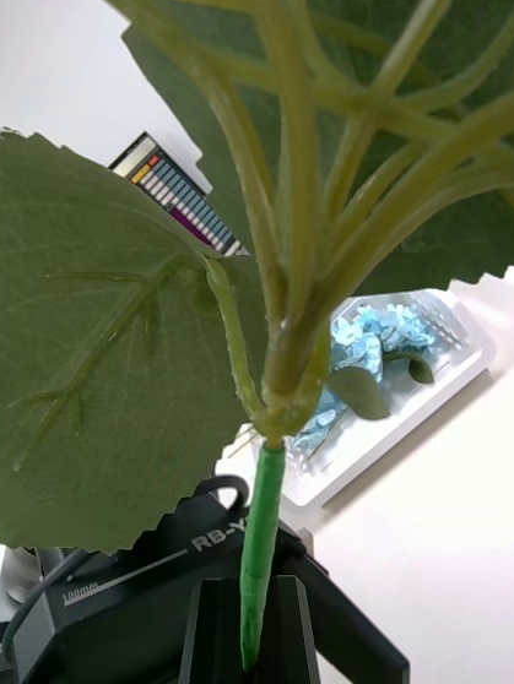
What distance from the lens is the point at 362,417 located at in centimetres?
74.7

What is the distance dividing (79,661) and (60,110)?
2.234 m

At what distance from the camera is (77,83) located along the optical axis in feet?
6.410

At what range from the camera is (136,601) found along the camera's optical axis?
0.564 feet

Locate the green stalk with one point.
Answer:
(259, 559)

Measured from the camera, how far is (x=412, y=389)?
0.714 m

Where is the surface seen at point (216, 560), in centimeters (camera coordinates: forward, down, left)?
(18.9, 8.7, 1.6)

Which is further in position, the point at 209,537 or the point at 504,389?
the point at 504,389

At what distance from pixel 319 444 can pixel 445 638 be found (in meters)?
0.362

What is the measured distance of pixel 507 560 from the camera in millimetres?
465

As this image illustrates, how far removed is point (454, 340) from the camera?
711 mm

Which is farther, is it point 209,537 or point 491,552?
point 491,552

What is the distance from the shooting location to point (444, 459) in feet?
1.978

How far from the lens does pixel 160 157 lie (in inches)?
79.01

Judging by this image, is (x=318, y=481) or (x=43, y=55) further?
(x=43, y=55)

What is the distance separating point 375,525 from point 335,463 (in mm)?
137

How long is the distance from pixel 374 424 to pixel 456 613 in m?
0.296

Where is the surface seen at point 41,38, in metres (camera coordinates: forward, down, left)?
(1.891, -1.209, 0.858)
